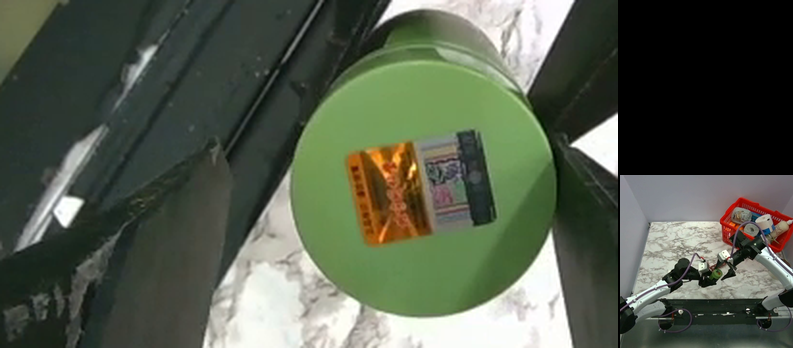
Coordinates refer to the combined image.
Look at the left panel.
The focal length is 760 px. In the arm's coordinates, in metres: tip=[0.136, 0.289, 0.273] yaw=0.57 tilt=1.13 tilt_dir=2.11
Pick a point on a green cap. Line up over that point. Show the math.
Green cap: at (420, 192)
Where the gripper would land: (384, 170)
Offset right in the picture: about 0.006 m
Offset up in the picture: about -0.005 m
Picture right, in the arm's axes = (cos(yaw), sin(yaw)) = (cos(0.57), sin(0.57)) = (0.842, 0.540)
Picture up, in the arm's axes = (-sin(yaw), cos(yaw)) = (-0.540, 0.842)
Move = offset right * picture right + offset up * picture up = 0.006 * (0.842, 0.540) + (-0.005) * (-0.540, 0.842) = (0.008, -0.001) m
New position = tip + move = (0.136, 0.289) + (0.008, -0.001) = (0.144, 0.288) m
Distance to move = sqrt(0.008^2 + (-0.001)^2) = 0.008 m
Lined up before moving (within 0.02 m)? 0.008 < 0.02, so yes
